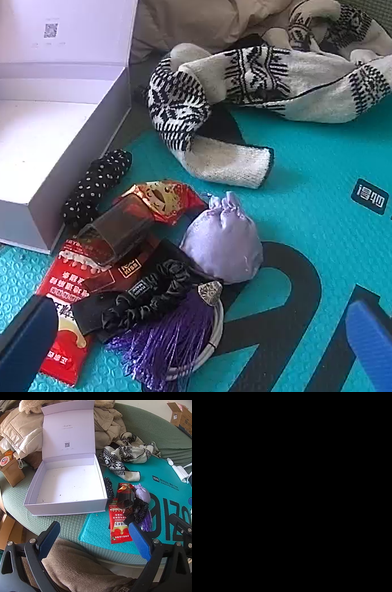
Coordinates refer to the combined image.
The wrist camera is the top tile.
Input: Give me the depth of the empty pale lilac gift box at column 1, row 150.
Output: 360 mm.
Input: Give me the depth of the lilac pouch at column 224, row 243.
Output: 251 mm.
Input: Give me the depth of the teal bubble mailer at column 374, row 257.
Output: 284 mm.
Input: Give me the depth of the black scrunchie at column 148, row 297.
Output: 232 mm.
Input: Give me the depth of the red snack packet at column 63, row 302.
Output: 233 mm.
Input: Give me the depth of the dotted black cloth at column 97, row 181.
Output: 292 mm.
